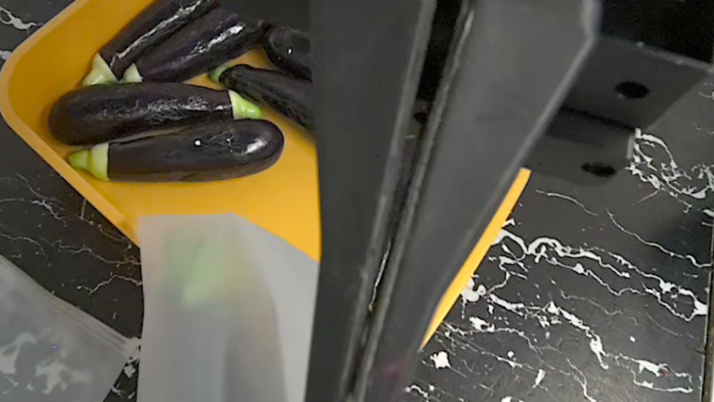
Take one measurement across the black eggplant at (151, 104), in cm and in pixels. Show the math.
Physical span ≈ 13.9 cm
Endpoints: (48, 122), (234, 91)
Apparent span = √((234 - 48)² + (122 - 91)²) = 189 px
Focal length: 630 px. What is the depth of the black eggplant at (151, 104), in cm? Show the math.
Depth = focal length · physical span / apparent span = 630 · 13.9 / 189 = 46.3 cm
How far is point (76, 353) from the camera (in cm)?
42.7
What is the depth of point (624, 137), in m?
0.135
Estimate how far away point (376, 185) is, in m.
0.090
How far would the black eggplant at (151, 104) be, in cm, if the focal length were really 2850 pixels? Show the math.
Depth = focal length · physical span / apparent span = 2850 · 13.9 / 189 = 209.6 cm
